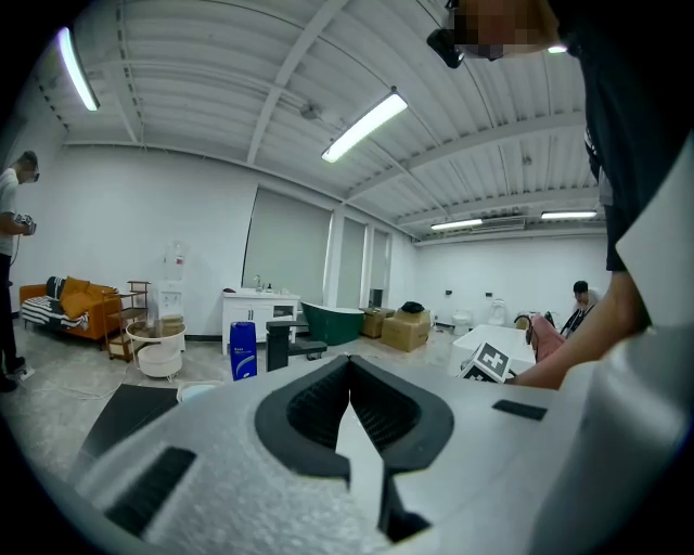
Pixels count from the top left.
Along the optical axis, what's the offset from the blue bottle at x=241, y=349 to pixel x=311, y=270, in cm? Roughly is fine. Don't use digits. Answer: Two hundred ninety-two centimetres.
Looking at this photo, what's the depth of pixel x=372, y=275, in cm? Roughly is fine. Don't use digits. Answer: Four hundred twenty-seven centimetres.
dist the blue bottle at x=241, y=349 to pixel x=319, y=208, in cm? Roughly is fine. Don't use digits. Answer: Three hundred forty-one centimetres.
